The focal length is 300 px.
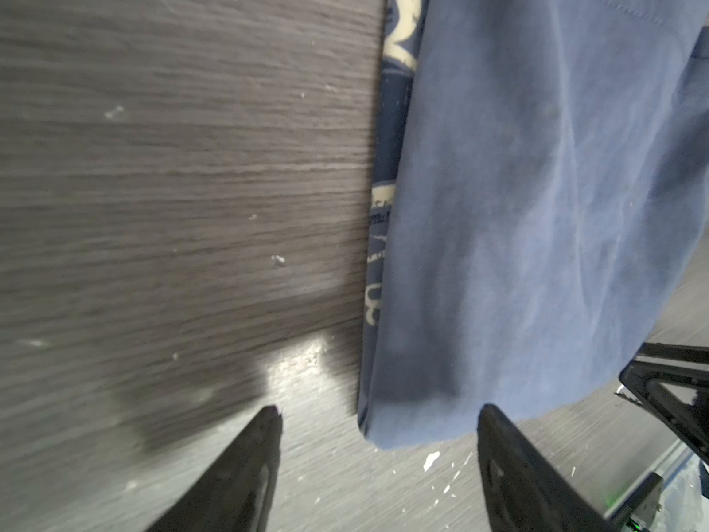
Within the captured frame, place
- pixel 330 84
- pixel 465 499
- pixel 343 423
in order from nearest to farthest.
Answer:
pixel 330 84
pixel 343 423
pixel 465 499

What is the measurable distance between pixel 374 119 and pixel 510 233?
59 millimetres

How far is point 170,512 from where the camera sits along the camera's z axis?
0.061 meters

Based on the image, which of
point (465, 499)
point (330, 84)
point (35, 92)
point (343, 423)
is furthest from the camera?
point (465, 499)

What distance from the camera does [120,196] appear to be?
0.259 feet

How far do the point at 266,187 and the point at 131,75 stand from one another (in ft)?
0.127

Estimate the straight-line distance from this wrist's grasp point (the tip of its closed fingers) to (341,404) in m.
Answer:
0.031

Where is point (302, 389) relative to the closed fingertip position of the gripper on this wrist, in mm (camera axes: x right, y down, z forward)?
(-25, -4, 20)

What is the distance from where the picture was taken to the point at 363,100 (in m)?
0.097

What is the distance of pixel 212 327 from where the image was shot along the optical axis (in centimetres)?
9.6

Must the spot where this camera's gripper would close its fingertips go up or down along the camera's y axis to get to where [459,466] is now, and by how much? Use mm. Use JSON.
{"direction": "down", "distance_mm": 60}

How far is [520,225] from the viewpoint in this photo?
0.323 feet

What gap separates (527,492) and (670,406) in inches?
6.35

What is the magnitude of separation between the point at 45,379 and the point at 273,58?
0.325ft

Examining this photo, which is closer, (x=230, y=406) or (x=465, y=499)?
(x=230, y=406)

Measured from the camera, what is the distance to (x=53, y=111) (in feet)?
0.232

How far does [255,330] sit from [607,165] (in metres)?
0.151

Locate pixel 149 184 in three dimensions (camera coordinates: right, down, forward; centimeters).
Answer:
(-5.3, -2.0, 8.1)

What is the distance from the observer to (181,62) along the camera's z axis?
3.06 inches

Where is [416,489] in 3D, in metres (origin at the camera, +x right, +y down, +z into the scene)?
(0.033, 0.110, 0.158)

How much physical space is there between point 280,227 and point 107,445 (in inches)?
2.97

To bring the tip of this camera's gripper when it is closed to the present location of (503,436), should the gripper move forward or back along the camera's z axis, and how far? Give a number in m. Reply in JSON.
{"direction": "back", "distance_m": 0.020}

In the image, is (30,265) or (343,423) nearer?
(30,265)

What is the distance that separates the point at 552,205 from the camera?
0.329 feet

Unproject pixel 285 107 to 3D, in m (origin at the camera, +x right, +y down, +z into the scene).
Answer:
(-0.020, -0.045, 0.090)

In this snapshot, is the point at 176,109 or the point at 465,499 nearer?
the point at 176,109

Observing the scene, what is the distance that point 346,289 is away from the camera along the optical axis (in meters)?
0.113
